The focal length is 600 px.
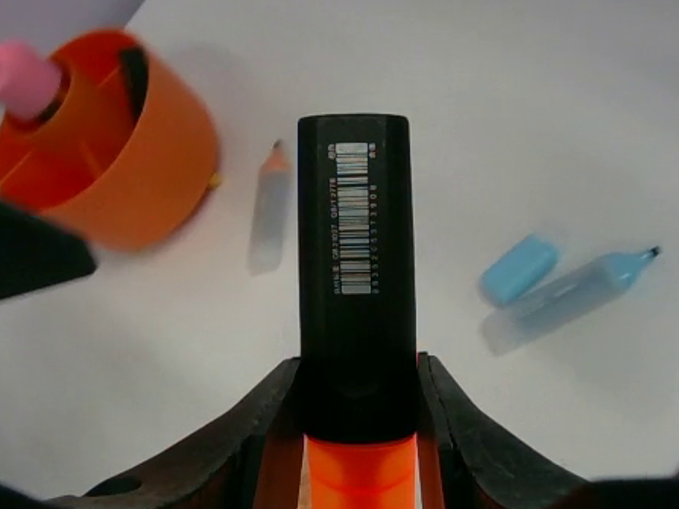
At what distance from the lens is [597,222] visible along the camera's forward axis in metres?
0.337

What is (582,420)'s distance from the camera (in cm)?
30.2

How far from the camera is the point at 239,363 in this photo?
0.409m

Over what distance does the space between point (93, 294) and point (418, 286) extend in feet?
0.907

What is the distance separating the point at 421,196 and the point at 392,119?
0.880ft

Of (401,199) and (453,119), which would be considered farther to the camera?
(453,119)

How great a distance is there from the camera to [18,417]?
482mm

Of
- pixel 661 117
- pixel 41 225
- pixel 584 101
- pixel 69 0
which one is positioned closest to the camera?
pixel 41 225

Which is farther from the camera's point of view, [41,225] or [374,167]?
[41,225]

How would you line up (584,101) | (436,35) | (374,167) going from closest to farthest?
(374,167) < (584,101) < (436,35)

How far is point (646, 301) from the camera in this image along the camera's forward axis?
31.0 centimetres

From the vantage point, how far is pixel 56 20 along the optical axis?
59.9cm

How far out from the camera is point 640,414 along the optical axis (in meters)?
0.291

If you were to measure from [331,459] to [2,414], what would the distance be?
45.5cm

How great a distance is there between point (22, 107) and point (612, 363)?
388 millimetres

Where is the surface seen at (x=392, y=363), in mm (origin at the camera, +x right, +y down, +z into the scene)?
(12, 24, 131)

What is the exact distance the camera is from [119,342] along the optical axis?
18.26 inches

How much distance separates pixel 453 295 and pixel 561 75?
0.526 ft

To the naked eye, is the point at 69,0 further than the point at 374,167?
Yes

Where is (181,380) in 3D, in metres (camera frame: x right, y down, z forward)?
(-0.111, 0.089, 0.426)

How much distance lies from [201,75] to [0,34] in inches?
7.67

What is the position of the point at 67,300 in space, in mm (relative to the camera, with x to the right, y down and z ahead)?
(-223, 38, 507)

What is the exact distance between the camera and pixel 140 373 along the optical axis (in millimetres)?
444
